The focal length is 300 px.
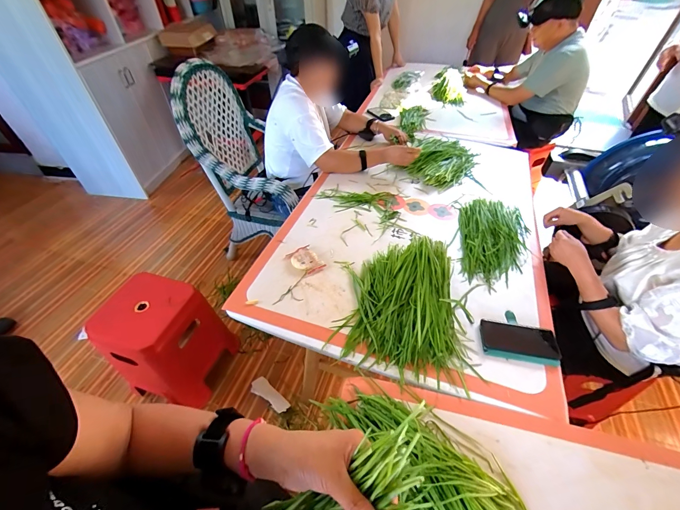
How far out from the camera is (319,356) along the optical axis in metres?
1.009

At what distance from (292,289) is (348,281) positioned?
15.6 centimetres

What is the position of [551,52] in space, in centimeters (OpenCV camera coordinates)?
(122.6, -117.3, 173.8)

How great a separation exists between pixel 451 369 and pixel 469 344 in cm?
8.5

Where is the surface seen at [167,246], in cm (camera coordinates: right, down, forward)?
(-120.9, -5.9, 211.4)

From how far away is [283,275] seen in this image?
85.7cm

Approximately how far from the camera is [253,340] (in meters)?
1.571

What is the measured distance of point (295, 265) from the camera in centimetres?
87.2

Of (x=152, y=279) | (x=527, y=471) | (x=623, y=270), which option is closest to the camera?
(x=527, y=471)

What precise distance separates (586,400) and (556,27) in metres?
1.876

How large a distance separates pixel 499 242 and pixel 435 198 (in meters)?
0.328

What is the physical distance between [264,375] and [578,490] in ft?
4.022

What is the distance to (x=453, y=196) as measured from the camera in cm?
117.2

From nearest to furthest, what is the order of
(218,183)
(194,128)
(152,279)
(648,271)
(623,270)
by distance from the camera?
(648,271), (623,270), (152,279), (194,128), (218,183)

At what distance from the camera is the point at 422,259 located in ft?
2.489

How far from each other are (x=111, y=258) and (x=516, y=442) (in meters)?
2.439

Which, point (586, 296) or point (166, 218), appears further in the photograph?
point (166, 218)

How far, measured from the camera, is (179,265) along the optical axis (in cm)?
198.0

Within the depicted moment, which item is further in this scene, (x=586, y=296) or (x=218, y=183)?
(x=218, y=183)

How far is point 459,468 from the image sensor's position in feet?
1.637

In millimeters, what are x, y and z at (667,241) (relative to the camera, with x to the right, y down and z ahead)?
(886, -37, 811)

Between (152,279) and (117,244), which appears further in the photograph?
(117,244)

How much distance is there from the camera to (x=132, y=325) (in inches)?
43.46
